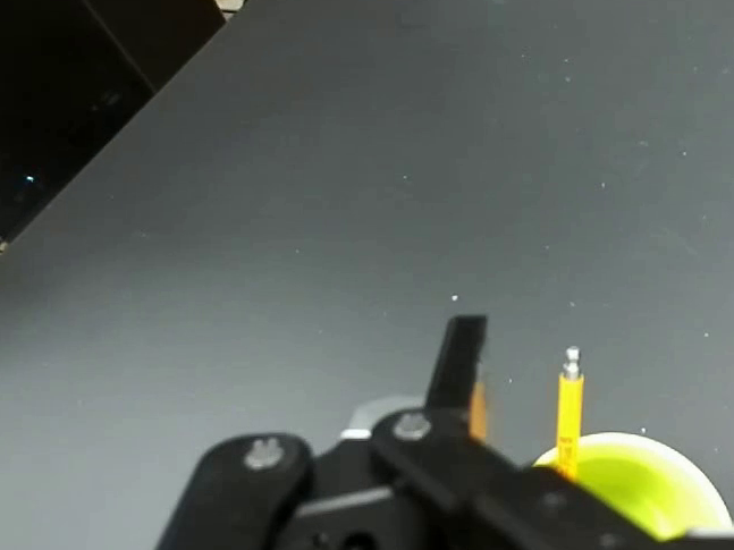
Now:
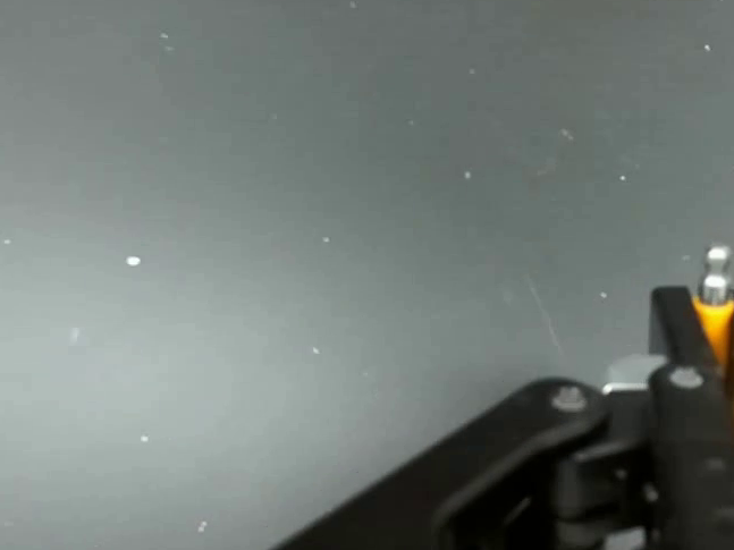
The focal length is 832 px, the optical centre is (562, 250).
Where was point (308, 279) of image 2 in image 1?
[548, 270]
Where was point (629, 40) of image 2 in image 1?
[650, 79]
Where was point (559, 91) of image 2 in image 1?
[627, 121]
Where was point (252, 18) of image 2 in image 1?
[445, 149]
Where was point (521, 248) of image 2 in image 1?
[649, 210]
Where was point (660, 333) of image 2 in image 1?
on the gripper
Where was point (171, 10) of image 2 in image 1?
[401, 162]
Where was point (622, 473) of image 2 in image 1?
on the gripper
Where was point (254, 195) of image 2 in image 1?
[497, 239]
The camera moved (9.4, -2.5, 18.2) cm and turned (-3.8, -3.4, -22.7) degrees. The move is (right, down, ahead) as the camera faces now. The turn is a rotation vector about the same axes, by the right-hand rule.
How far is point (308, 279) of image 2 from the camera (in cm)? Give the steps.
In image 1: (548, 270)
Lens distortion: small
Without the rotation = (548, 270) rotated by (3.8, 3.4, 22.7) degrees = (600, 219)
Parallax in x = 600 - 308 = 292 px
Pixels from centre = 600 - 562 = 38 px
Depth = (focal length * move right - pixels from centre * move ahead) / parallax = (832 * 9.4 - 38 * 18.2) / 292 = (7820.8 - 691.6) / 292 = 7129.2 / 292 = 24.4 cm
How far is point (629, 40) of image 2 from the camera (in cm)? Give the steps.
In image 1: (650, 79)
Lens distortion: small
Without the rotation = (650, 79) rotated by (3.8, 3.4, 22.7) degrees = (773, 78)
Parallax in x = 773 - 629 = 144 px
Pixels from centre = 773 - 562 = 211 px
Depth = (focal length * move right - pixels from centre * move ahead) / parallax = (832 * 9.4 - 211 * 18.2) / 144 = (7820.8 - 3840.2) / 144 = 3980.6 / 144 = 27.6 cm
